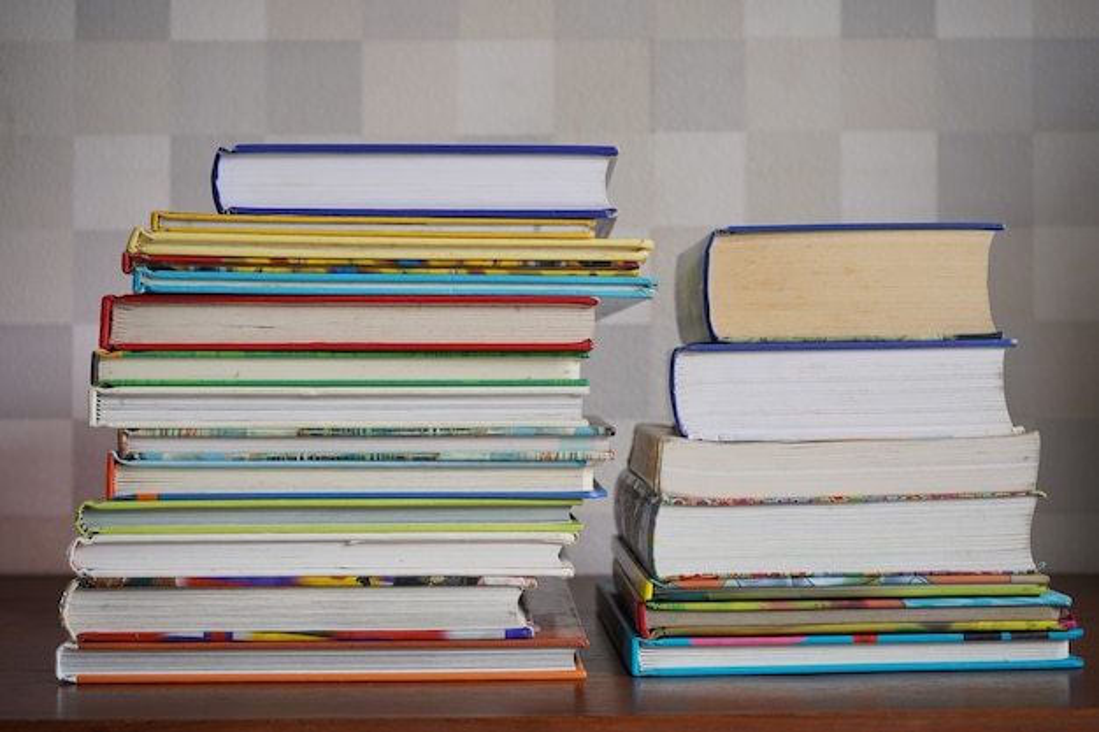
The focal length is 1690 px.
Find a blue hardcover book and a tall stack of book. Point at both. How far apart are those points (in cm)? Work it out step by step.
Blue hardcover book: at (394, 285), depth ≈ 67.6 cm
Tall stack of book: at (351, 420), depth ≈ 67.0 cm
Difference in the image plane ≈ 5.6 cm
Depth difference = 67.6 - 67.0 = 0.6 cm
Distance = √(difference in the image plane² + depth difference²) = √(5.6² + 0.6²) = 5.6 cm
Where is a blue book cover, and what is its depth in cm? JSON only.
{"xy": [833, 652], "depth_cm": 68.4}
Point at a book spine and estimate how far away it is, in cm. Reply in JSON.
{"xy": [694, 294], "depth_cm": 71.0}
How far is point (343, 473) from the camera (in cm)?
67.0
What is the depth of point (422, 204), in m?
0.704
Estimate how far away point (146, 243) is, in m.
0.667
